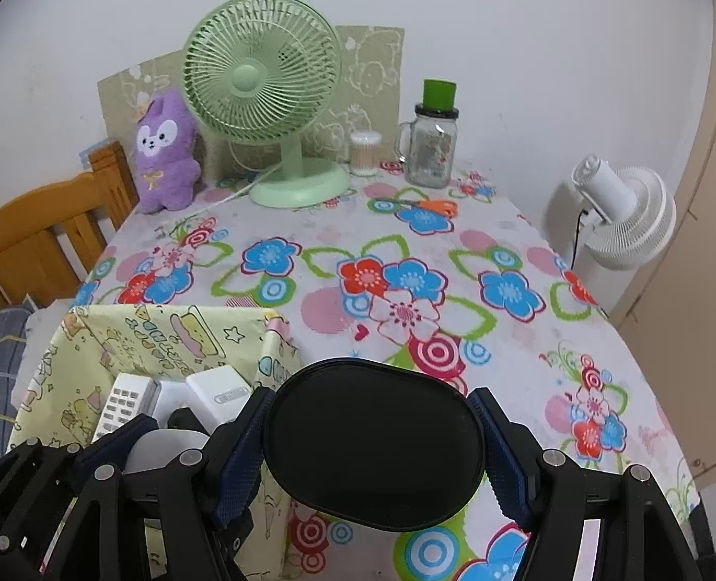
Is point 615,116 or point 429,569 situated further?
point 615,116

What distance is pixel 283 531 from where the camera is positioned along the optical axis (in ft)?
0.48

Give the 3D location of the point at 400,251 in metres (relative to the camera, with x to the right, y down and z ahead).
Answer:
(0.051, -0.048, 0.385)

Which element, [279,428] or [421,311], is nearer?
[279,428]

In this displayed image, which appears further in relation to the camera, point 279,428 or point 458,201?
point 458,201

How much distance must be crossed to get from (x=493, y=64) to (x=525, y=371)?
588 mm

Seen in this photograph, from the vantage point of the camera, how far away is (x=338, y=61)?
30.9 centimetres

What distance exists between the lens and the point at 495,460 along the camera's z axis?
0.263 feet

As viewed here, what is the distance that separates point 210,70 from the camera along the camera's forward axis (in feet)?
0.96

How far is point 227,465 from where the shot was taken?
0.07m

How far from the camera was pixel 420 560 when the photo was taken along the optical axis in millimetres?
151

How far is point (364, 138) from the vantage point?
513 mm

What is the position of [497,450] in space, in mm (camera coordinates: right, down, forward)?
(41, 46, 79)

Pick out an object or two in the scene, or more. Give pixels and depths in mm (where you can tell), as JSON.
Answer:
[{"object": "black oval case", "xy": [376, 443], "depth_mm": 93}, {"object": "green lid", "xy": [439, 95], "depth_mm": 416}, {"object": "small cotton-swab tub", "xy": [365, 152], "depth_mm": 525}, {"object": "purple plush toy", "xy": [164, 154], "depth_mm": 434}, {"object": "wooden chair", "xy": [35, 245]}, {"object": "white fan", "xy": [621, 219], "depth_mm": 540}]

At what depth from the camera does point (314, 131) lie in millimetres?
559

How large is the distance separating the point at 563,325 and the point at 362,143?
0.42 metres

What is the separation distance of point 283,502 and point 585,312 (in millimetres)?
363

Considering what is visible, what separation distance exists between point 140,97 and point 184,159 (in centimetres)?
19.1
